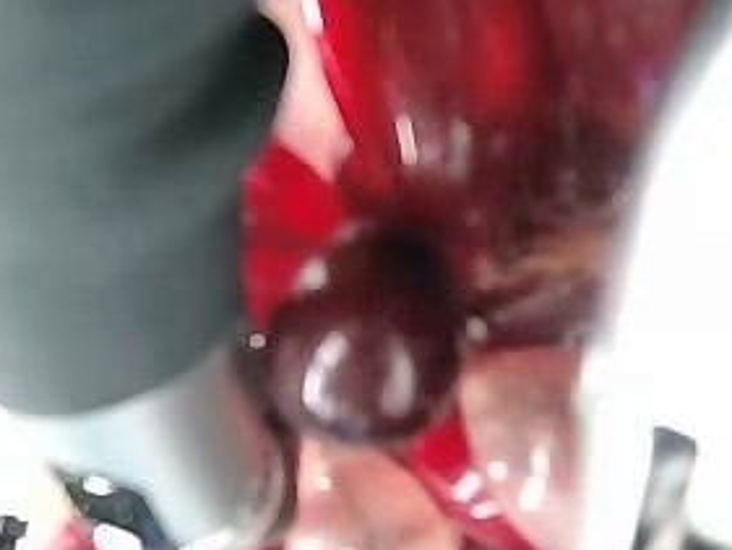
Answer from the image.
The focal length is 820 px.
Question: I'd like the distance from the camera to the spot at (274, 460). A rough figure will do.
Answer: I'd estimate 9 cm.

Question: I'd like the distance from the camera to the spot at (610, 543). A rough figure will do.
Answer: I'd estimate 7 cm.

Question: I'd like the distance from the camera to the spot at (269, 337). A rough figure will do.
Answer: I'd estimate 9 cm.

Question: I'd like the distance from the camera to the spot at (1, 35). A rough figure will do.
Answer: I'd estimate 5 cm.

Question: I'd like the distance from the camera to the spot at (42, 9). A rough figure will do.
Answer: I'd estimate 5 cm.

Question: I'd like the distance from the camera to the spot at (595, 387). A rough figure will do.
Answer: I'd estimate 7 cm.

